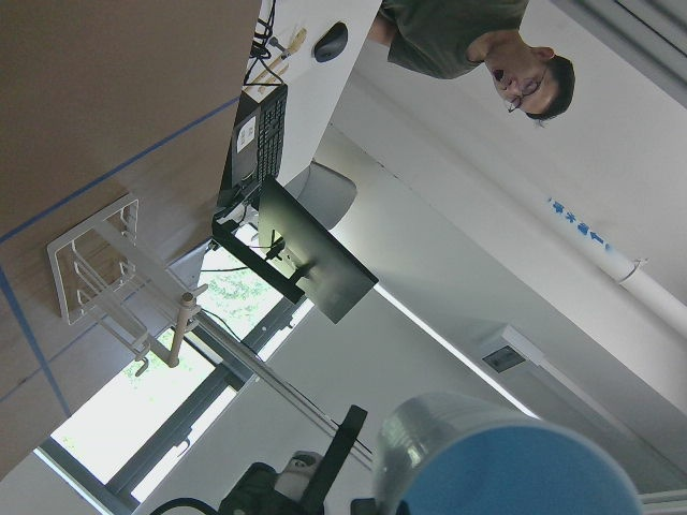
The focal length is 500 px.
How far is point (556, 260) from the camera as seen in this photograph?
244.1 centimetres

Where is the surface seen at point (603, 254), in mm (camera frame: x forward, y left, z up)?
(2365, -1231, 27)

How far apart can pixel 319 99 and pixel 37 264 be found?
37.49 inches

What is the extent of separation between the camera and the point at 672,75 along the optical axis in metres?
0.408

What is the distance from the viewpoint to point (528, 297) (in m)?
2.378

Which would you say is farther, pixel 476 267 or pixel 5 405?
pixel 476 267

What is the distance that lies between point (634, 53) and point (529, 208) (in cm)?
215.0

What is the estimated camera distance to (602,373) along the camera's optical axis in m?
2.413

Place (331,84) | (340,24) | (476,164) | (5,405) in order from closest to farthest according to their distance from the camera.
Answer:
(5,405), (340,24), (331,84), (476,164)

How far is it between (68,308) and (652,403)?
253.2cm

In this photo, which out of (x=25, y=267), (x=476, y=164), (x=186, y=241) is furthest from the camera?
(x=476, y=164)

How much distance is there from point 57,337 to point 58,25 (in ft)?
1.856

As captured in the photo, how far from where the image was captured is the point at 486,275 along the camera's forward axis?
2.437 meters

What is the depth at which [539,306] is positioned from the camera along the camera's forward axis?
237.2 centimetres

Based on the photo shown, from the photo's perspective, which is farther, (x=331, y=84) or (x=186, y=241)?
(x=331, y=84)

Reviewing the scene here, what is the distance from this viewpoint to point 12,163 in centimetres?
46.9

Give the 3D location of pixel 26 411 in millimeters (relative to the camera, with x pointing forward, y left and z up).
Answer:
(920, 589, -280)

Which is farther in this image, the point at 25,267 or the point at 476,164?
the point at 476,164

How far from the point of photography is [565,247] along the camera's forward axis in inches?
97.45

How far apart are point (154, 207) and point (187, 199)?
89mm

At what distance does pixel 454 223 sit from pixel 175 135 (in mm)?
1831

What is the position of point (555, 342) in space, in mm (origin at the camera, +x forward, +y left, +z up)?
(2462, -1043, -407)

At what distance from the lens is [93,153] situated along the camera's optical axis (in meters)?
0.561
